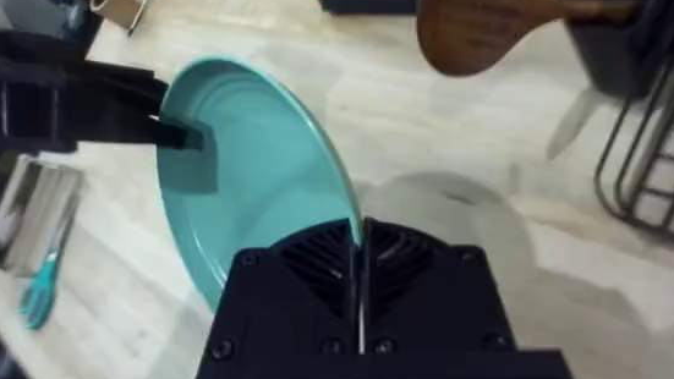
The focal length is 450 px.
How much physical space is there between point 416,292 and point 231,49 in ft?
1.937

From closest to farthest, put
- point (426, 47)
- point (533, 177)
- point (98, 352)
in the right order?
1. point (426, 47)
2. point (533, 177)
3. point (98, 352)

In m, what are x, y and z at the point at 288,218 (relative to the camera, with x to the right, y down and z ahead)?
(-0.024, 0.014, 0.224)

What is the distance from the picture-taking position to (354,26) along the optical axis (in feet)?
1.749

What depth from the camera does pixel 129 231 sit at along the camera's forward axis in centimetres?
65.9

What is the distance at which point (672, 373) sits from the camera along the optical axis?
11.67 inches

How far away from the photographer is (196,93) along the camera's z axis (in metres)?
0.242

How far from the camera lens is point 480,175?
0.403m

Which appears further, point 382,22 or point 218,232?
point 382,22

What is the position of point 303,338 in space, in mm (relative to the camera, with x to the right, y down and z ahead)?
(-9, 40, 122)

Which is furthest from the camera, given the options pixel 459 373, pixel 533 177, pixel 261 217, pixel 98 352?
pixel 98 352

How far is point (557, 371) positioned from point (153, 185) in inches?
25.29

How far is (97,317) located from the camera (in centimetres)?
64.5

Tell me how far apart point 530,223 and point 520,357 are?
289 millimetres

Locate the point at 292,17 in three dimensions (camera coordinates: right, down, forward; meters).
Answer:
(-0.058, -0.229, 0.595)

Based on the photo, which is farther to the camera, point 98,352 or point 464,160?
point 98,352

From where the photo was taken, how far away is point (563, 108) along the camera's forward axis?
14.93 inches

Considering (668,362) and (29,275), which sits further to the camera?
(29,275)

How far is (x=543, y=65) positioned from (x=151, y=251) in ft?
1.746

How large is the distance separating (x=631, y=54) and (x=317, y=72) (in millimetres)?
351

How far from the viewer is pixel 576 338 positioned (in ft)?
1.086

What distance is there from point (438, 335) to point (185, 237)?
189mm

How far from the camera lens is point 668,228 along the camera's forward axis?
0.317 m
